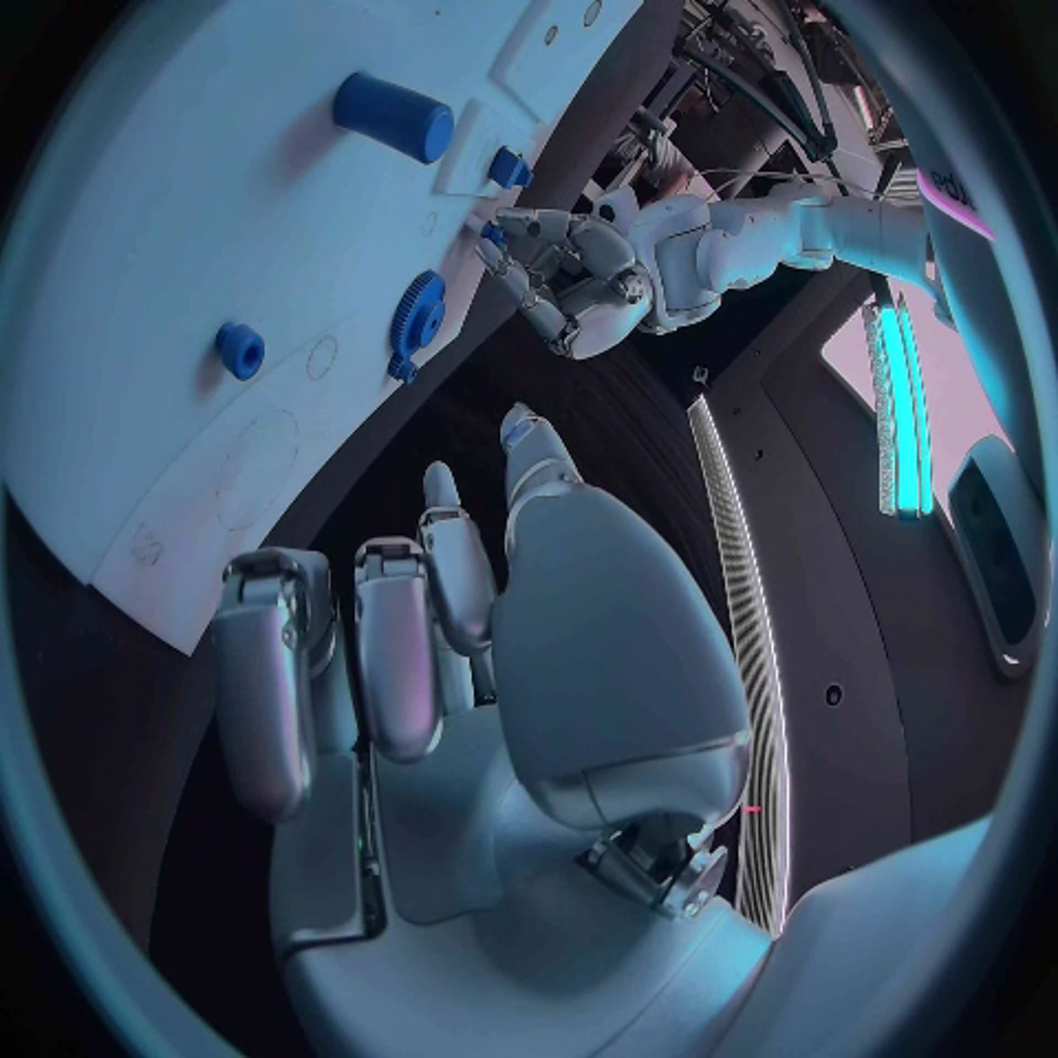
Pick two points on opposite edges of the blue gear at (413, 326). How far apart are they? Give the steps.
Physical size ≈ 7.4 cm
Edge pixels: (390, 373), (439, 276)
Apparent size = sqrt((439 - 390)^2 + (373 - 276)^2) = 109 px
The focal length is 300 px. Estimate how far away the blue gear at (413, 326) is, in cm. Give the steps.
Depth = focal length * physical size / apparent size = 300 * 7.4 / 109 = 20.4 cm
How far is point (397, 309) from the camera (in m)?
0.183
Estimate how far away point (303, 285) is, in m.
0.092
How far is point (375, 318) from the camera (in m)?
0.164
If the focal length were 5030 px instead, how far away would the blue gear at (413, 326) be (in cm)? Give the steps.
Depth = focal length * physical size / apparent size = 5030 * 7.4 / 109 = 341.5 cm
